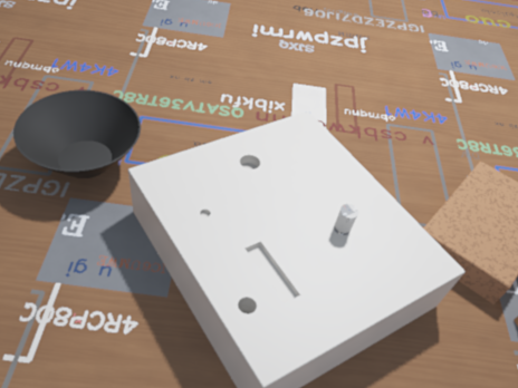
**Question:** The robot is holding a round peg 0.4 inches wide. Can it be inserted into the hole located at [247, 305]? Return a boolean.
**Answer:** true

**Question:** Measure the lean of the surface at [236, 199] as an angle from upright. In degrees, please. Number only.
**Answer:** 90

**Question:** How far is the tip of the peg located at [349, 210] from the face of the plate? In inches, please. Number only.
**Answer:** 0.8

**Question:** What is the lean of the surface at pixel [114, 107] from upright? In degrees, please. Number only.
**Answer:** 34

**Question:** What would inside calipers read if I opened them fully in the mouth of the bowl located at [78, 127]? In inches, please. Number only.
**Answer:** 3.9

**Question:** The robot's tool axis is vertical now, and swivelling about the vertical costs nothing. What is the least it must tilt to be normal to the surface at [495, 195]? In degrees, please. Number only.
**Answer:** 0

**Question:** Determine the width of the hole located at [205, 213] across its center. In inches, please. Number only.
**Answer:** 0.3

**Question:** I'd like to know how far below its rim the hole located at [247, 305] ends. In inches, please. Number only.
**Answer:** 0.8

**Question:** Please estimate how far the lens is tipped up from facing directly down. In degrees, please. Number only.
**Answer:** 43

